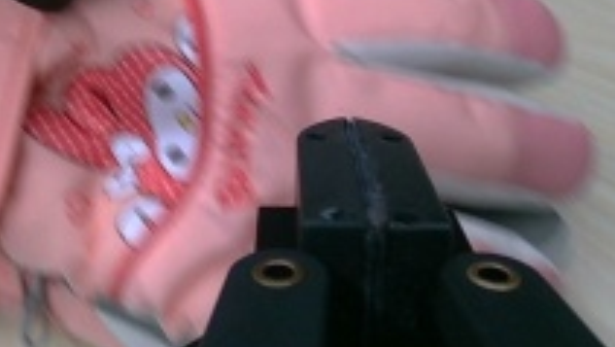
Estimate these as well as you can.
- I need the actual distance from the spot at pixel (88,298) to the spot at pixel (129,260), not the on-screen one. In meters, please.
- around 0.028 meters
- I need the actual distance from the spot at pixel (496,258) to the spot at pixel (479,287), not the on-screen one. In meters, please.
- around 0.006 meters
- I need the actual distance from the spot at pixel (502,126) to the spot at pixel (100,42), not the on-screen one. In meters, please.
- around 0.102 meters
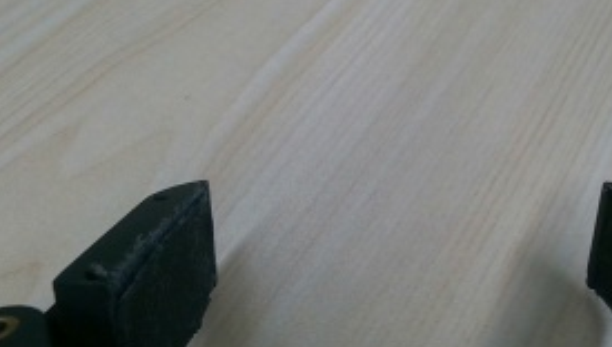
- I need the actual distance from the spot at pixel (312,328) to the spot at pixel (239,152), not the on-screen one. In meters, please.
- around 0.047 meters
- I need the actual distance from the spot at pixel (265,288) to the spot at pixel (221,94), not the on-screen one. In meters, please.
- around 0.055 meters
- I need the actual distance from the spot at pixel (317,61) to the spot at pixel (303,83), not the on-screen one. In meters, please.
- around 0.008 meters
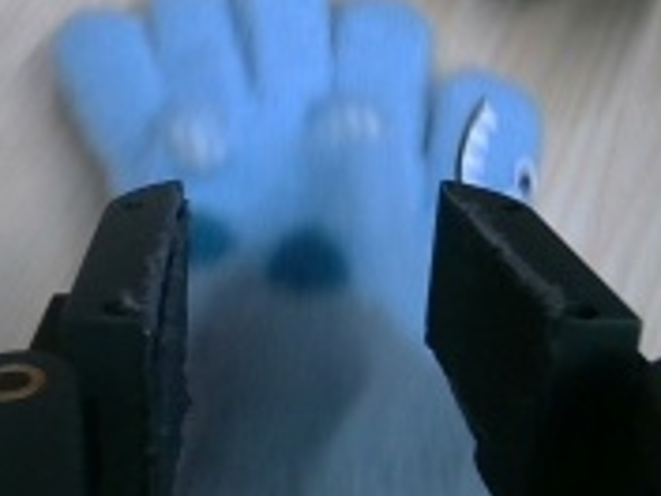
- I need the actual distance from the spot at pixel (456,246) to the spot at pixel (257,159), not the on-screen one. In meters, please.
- around 0.062 meters
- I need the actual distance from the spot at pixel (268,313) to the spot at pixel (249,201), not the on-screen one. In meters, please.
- around 0.023 meters
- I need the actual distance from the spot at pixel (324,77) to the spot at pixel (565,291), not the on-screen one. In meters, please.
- around 0.096 meters
